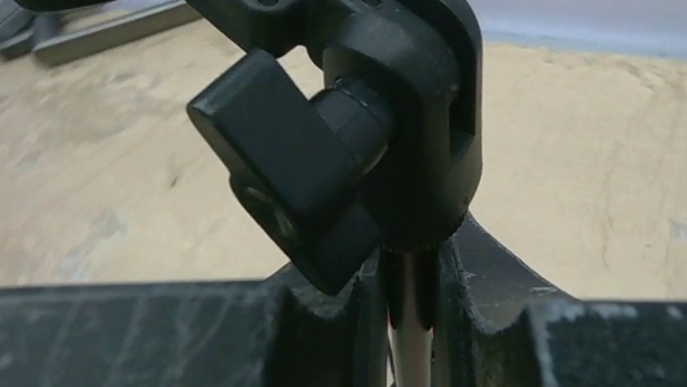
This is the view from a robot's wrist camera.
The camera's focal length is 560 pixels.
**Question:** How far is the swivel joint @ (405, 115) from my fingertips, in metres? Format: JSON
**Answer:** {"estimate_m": 0.058}

